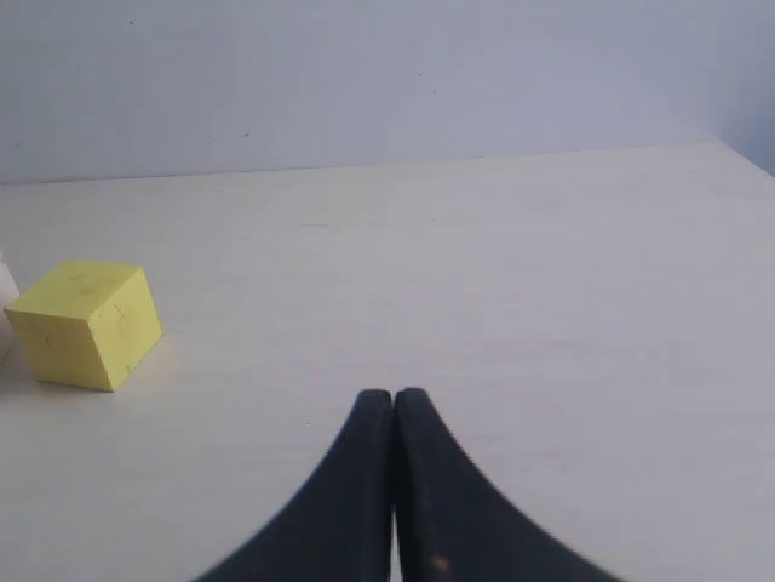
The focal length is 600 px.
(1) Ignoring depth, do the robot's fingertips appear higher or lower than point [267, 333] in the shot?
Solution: lower
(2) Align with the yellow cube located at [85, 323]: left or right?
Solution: left
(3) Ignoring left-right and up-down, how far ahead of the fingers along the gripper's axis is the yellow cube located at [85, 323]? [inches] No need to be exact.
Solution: 9
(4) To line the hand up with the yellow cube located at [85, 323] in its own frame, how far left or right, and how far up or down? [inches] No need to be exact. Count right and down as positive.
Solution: (-7, 3)
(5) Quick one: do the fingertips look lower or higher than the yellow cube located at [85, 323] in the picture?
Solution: lower
